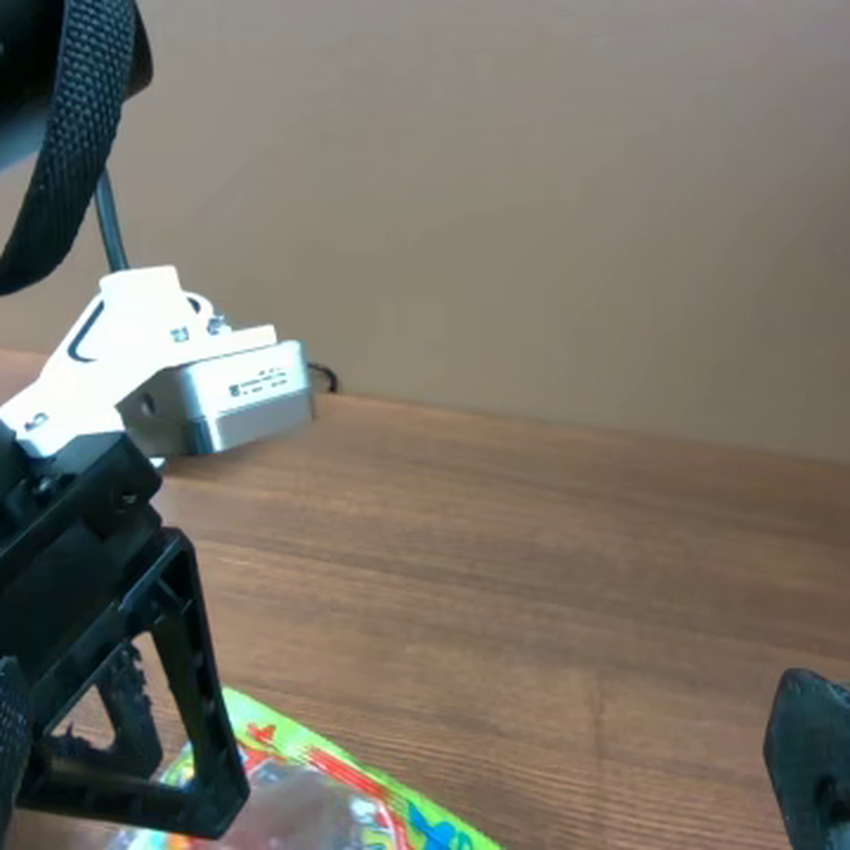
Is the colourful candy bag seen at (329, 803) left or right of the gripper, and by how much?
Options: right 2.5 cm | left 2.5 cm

left 2.5 cm

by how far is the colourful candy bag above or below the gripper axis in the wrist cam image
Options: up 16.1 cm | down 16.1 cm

down 16.1 cm

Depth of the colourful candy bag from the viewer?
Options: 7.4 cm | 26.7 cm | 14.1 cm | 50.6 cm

26.7 cm

